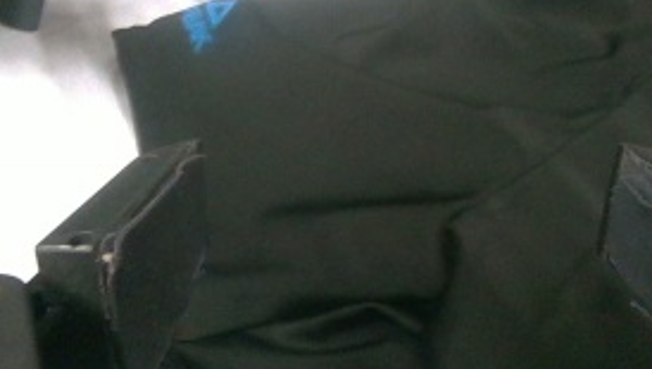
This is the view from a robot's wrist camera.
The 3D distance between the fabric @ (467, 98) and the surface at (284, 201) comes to 9.3 cm.
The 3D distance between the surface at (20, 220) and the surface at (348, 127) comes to 14.3 cm.
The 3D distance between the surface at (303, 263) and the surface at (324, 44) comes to 12.6 cm.
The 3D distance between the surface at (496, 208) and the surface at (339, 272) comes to 6.2 cm.
